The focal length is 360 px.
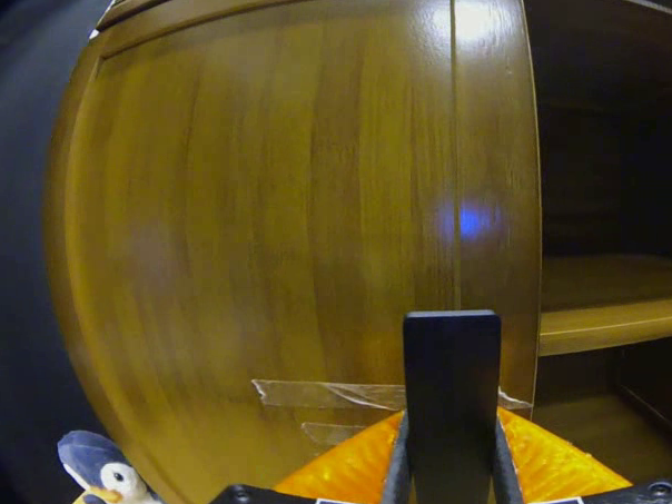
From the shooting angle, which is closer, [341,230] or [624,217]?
[341,230]

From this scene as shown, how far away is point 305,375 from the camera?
146 millimetres

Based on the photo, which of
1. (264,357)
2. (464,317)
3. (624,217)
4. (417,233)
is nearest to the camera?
(464,317)

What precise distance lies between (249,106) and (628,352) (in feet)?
1.840

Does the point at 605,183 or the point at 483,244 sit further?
the point at 605,183

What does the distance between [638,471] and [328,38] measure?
0.514 meters

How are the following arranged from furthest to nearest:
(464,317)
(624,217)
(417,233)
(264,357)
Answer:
1. (624,217)
2. (264,357)
3. (417,233)
4. (464,317)

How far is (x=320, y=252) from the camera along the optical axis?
5.38 inches

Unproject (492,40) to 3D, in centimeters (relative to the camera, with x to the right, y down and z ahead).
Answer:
(5.4, -9.8, 11.0)

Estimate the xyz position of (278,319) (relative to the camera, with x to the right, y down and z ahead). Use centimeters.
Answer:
(-2.5, 3.1, 14.4)

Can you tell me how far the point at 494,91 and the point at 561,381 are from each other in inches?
19.79

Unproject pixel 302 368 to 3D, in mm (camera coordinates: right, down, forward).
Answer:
(-17, 55, 145)

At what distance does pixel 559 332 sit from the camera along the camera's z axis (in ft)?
0.396

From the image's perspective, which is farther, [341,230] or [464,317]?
[341,230]

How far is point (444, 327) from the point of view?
10.2 centimetres

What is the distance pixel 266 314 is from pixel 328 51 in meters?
0.123

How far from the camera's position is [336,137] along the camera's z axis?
0.427 ft

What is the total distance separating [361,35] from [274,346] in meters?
0.150

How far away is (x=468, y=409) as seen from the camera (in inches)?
4.03

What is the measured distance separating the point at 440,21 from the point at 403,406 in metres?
0.187

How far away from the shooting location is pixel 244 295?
0.479 feet

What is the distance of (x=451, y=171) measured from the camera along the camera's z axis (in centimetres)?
12.2

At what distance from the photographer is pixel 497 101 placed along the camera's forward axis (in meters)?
0.113
